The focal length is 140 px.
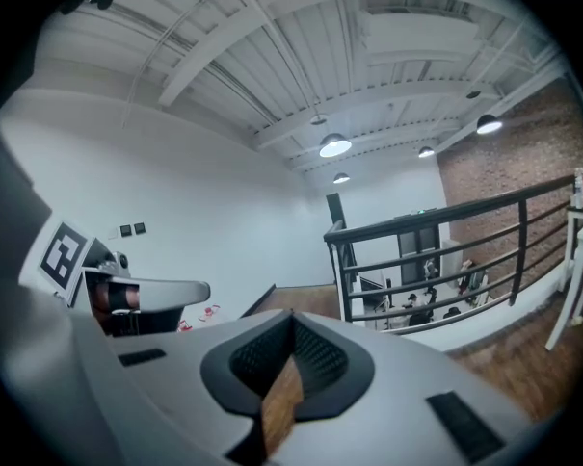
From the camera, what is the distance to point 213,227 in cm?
173.1

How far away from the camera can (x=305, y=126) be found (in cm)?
238.8

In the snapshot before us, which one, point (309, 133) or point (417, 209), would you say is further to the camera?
point (417, 209)

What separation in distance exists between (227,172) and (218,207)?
0.65 meters

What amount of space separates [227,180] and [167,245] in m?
1.31

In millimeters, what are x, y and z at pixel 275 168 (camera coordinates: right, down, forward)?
(-433, -1693, 3641)

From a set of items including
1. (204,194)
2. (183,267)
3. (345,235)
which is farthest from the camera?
(204,194)

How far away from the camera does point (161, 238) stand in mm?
1129

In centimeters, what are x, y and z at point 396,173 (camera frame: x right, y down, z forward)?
(438.9, -248.6, 506.1)

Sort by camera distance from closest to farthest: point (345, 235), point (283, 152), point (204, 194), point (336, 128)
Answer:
point (345, 235) → point (204, 194) → point (336, 128) → point (283, 152)

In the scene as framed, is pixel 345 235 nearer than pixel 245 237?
Yes

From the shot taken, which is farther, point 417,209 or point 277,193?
point 417,209

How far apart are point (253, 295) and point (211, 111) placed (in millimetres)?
3073

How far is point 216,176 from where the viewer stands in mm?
1867

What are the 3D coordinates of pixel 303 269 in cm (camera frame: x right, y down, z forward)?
(34.2, 107.4, 422.8)

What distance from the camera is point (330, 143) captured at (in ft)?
6.26

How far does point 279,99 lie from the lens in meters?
1.95

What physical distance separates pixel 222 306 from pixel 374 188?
646.9cm

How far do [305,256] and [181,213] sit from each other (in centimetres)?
376.0

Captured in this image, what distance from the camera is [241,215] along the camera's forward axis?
7.378ft

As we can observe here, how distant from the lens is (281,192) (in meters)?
3.78

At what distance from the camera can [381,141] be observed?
359.7 centimetres

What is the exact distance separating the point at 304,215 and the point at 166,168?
442.7cm
